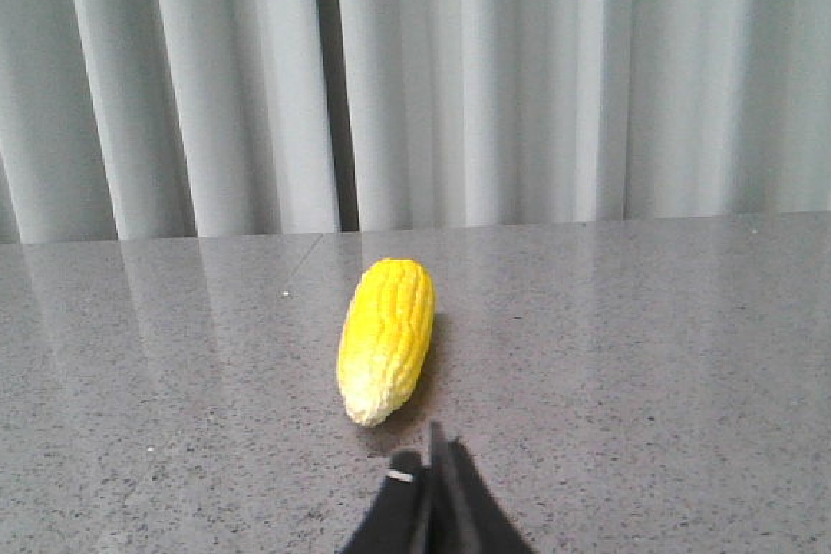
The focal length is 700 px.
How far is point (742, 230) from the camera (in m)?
0.669
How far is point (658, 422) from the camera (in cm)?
34.1
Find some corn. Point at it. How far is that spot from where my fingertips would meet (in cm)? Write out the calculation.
Where the fingertips would meet: pixel (438, 501), depth ≈ 11.7 cm
Corn: pixel (386, 337), depth ≈ 35.7 cm
Forward = object depth − fingertip depth = 35.7 − 11.7 = 24.0 cm
Right of the fingertips ≈ -2.0 cm
Down from the fingertips ≈ -1.7 cm
Distance = √(forward² + right² + down²) = √(24.0² + (-2.0)² + (-1.7)²) = 24.1 cm
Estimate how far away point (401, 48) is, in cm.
69.9
